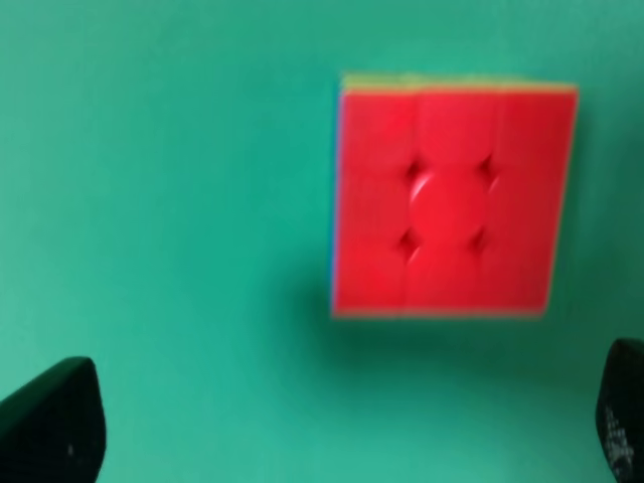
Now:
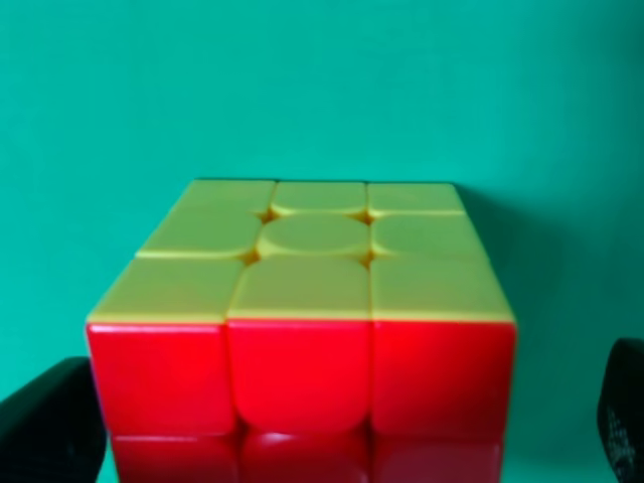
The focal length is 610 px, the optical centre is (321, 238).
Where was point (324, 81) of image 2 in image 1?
[428, 13]
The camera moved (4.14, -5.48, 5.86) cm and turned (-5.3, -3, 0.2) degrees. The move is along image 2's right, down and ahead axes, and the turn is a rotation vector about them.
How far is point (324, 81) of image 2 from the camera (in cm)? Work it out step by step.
Match in image 1: (428, 13)
Lens distortion: small
With the camera's turn undone = (428, 13) rotated by (5.3, 3, -0.2) degrees = (465, -57)
Parallax in x = 465 − 324 = 141 px
Pixels from centre = 465 − 321 = 144 px
Depth = (focal length × move right − pixels from centre × move ahead) / parallax = (610 × 4.14 − 144 × 5.86) / 141 = (2525.4 − 843.84) / 141 = 1681.56 / 141 = 11.9 cm
